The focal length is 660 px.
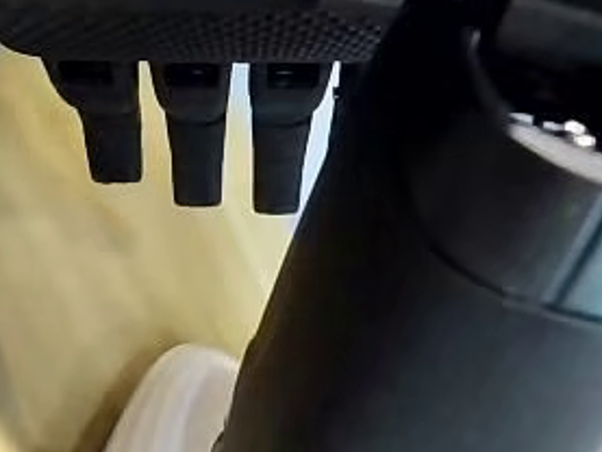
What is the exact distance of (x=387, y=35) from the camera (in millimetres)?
61

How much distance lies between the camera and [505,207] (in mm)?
50

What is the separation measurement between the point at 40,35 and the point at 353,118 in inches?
1.95

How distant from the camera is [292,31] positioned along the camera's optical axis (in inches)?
3.19

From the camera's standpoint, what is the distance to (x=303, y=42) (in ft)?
0.278

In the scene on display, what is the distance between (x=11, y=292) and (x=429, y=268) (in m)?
0.160

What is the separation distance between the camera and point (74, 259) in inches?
8.72

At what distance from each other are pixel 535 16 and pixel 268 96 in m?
0.092

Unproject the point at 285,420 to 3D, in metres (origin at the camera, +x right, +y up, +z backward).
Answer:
(-0.002, -0.020, -0.070)

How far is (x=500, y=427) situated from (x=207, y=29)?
5.7cm

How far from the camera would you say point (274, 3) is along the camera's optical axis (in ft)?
0.205

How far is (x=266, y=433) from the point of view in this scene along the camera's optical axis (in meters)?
0.073

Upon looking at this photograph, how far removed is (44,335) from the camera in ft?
0.639

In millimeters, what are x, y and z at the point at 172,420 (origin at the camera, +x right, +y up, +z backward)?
(-39, -59, -206)

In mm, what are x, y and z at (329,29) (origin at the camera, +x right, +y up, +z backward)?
(4, 24, -81)

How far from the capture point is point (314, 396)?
6.6 centimetres

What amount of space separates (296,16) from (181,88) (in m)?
0.068
